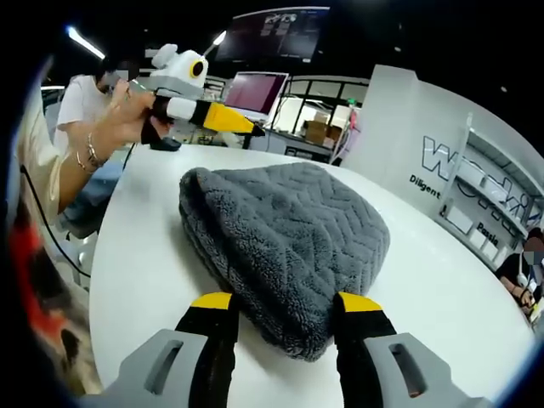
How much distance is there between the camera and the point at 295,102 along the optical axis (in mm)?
4043

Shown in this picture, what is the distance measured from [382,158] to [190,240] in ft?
8.951

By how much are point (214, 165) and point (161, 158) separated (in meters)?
0.138

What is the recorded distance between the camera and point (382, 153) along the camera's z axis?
7.325 feet

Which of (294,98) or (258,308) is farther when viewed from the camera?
(294,98)

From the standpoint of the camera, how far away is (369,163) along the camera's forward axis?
7.810 feet

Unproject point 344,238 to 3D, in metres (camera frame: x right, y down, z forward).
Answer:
(0.052, 0.022, 0.143)

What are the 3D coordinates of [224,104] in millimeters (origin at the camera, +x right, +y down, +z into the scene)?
(-304, -575, 801)

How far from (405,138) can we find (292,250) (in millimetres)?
2779

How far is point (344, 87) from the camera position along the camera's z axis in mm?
3002

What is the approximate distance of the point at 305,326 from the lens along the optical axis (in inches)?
3.18

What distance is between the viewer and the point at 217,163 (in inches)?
16.18

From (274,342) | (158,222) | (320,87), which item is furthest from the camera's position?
(320,87)

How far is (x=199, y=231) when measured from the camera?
132 mm

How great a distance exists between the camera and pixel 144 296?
0.095m

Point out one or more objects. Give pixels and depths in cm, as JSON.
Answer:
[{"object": "white table", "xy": [137, 256], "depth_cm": 12.2}, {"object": "folded grey towel", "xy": [285, 242], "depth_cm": 11.4}]

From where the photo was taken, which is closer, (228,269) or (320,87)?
(228,269)

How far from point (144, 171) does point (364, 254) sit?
0.375 meters
